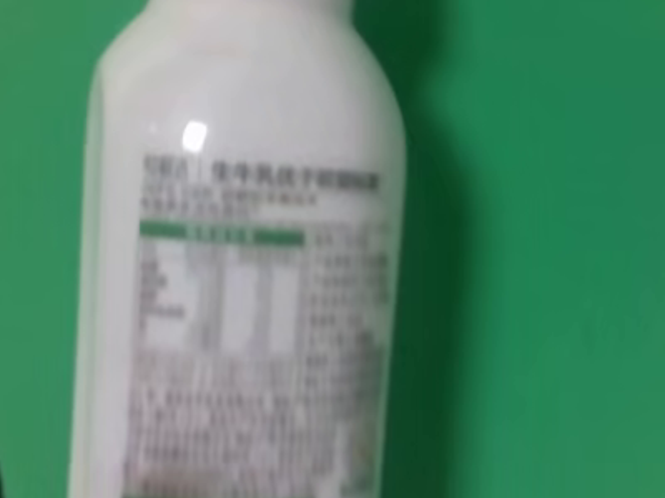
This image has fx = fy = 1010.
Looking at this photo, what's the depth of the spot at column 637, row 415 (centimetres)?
Somewhere near 22.0 centimetres.
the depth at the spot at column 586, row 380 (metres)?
0.218 metres.
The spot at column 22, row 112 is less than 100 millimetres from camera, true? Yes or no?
No.
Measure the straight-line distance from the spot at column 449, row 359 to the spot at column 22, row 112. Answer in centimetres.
About 10.2 centimetres, straight-line.
